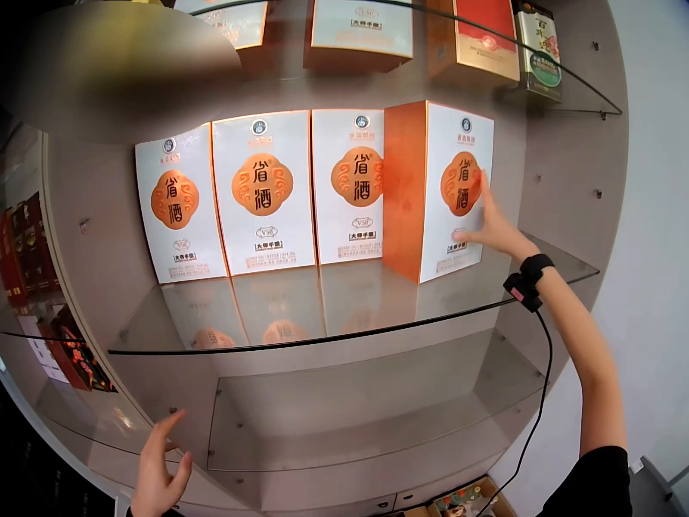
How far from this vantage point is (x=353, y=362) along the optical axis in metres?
0.78

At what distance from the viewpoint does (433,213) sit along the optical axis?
38.1 centimetres

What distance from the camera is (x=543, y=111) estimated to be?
0.51m

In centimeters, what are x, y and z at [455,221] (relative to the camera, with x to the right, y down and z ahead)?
(18.0, -6.1, 40.5)

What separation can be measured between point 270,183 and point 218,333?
1.127 feet

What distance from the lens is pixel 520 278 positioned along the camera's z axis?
0.34m

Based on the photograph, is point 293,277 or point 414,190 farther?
point 293,277

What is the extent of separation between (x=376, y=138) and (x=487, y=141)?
20.0cm

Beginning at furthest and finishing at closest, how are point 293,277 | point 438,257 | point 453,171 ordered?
point 293,277 > point 438,257 > point 453,171

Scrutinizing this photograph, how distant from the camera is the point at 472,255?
46.4 centimetres

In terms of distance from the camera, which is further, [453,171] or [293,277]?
[293,277]

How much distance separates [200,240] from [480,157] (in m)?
0.52

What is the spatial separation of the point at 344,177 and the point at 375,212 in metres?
0.09

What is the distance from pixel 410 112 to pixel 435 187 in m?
0.12

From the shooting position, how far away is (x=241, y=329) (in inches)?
21.06

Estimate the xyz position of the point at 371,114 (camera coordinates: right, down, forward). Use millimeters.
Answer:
(41, -255, 421)

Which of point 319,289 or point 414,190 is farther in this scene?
point 319,289

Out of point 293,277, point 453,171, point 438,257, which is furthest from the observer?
point 293,277

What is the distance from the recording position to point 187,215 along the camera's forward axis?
0.42 m

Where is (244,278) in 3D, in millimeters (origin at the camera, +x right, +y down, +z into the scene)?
(-196, 37, 491)

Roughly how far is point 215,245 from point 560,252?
0.82 m

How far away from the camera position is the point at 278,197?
0.45 m

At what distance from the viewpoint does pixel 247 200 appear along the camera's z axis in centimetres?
43.7
